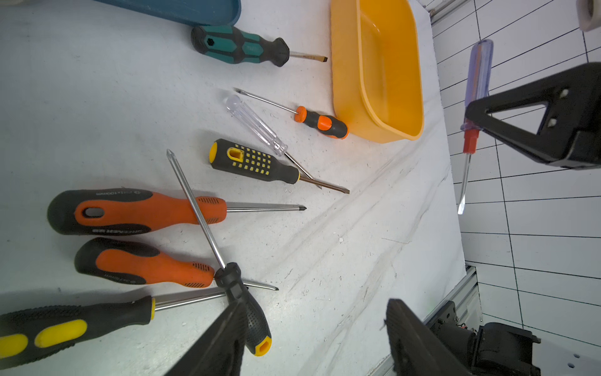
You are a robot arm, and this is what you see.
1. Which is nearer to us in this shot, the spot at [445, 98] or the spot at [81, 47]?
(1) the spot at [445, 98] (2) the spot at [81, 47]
2
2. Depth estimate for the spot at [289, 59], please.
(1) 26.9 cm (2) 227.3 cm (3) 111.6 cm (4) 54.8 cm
1
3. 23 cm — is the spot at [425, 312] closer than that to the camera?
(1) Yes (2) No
2
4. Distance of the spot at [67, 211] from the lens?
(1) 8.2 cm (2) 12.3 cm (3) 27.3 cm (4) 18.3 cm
2
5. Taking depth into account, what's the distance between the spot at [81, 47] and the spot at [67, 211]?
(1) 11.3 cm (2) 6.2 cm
1
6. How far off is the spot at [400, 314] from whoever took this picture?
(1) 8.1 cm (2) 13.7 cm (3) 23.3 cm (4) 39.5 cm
1
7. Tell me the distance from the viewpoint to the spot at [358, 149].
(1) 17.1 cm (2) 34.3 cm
2
